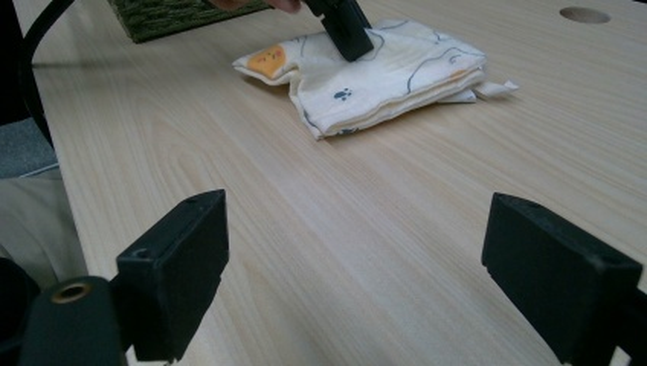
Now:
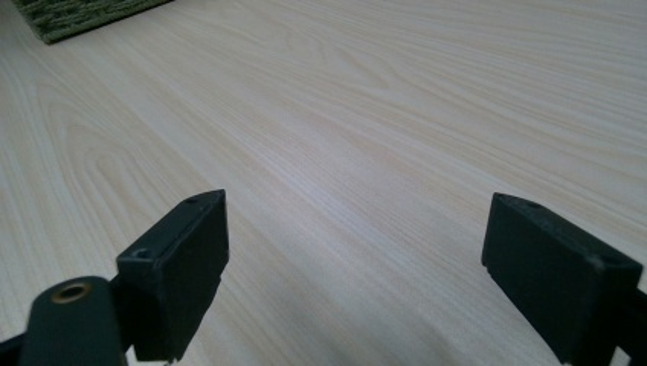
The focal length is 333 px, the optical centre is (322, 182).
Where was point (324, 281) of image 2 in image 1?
[379, 296]
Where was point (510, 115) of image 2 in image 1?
[563, 165]
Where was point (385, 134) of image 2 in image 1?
[441, 168]
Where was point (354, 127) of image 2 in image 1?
[413, 157]
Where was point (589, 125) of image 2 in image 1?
[643, 186]
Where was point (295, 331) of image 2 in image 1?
[352, 337]
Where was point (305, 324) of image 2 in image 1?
[361, 332]
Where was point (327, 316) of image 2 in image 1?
[381, 328]
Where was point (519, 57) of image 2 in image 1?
[576, 109]
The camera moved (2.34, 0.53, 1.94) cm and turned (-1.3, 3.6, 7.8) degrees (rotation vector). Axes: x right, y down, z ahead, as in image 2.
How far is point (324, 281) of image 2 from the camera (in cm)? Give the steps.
Same point in image 1: (379, 296)
Lens distortion: small
Corrected for the turn = (379, 296) rotated by (1.3, -3.6, -7.8) degrees = (372, 279)
Parallax in x = 372 - 324 = 48 px
Pixels from centre = 372 - 322 = 50 px
Depth = (focal length * move right - pixels from centre * move ahead) / parallax = (333 * 2.34 - 50 * 1.94) / 48 = (779.22 - 97) / 48 = 682.22 / 48 = 14.2 cm
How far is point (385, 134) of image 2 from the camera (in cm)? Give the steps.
Same point in image 1: (441, 168)
Lens distortion: small
Corrected for the turn = (441, 168) rotated by (1.3, -3.6, -7.8) degrees = (415, 146)
Parallax in x = 415 - 385 = 30 px
Pixels from centre = 415 - 322 = 93 px
Depth = (focal length * move right - pixels from centre * move ahead) / parallax = (333 * 2.34 - 93 * 1.94) / 30 = (779.22 - 180.42) / 30 = 598.8 / 30 = 20.0 cm
